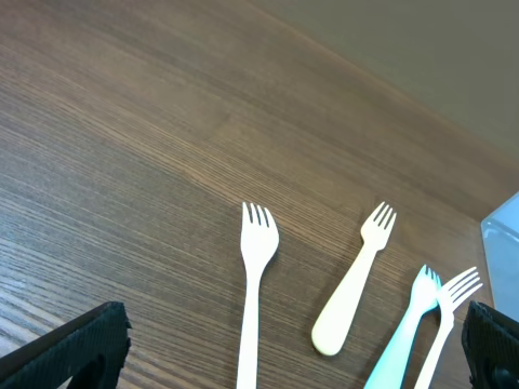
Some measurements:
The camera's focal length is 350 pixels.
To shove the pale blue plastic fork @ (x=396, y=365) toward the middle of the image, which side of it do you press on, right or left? right
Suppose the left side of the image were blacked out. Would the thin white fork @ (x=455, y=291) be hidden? no
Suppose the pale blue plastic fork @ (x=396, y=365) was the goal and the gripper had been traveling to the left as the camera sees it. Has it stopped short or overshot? overshot
